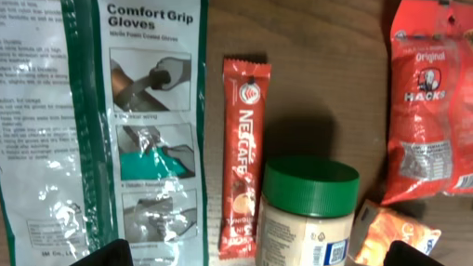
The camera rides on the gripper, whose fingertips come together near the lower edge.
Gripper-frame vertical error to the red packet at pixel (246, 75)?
2.6 centimetres up
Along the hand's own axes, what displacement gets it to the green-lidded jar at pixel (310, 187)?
3.4 centimetres to the right / 2.9 centimetres down / 8.3 centimetres forward
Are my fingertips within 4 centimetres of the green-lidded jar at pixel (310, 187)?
no
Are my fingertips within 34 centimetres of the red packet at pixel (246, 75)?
yes
